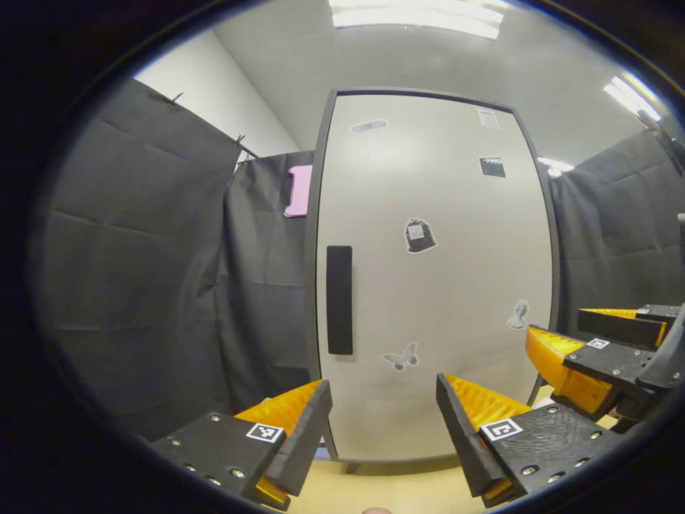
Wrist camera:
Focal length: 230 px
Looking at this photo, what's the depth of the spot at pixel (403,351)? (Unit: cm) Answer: 27.0
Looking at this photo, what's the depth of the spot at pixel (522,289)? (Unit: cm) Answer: 25.1
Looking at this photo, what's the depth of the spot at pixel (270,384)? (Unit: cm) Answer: 89.4
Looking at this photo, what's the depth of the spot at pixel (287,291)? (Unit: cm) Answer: 97.1
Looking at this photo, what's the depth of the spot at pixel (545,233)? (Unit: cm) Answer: 25.0
